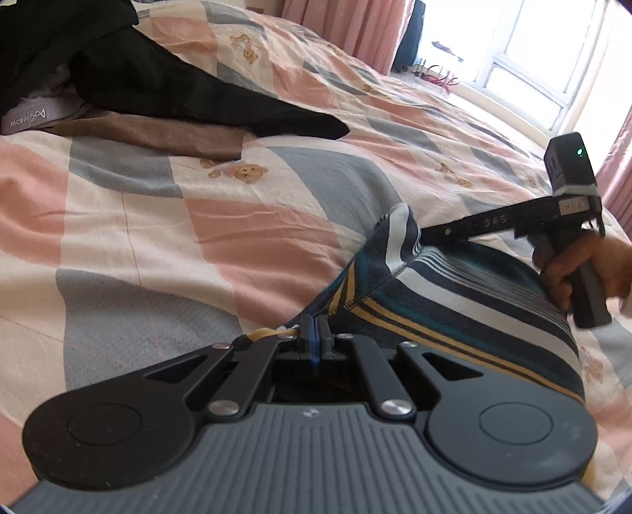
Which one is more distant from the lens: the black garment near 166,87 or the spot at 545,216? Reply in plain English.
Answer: The black garment near 166,87, I'd say.
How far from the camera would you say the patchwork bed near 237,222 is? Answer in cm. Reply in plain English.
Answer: The camera is 24 cm from the patchwork bed near 237,222.
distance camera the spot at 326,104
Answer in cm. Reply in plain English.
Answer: The depth is 54 cm.
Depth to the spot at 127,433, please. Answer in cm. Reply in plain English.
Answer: Roughly 4 cm.
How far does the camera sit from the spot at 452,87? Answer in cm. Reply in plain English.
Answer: The spot at 452,87 sits about 171 cm away.
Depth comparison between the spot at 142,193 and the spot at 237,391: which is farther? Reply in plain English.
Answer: Probably the spot at 142,193.
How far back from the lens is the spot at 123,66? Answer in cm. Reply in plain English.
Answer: About 27 cm from the camera.
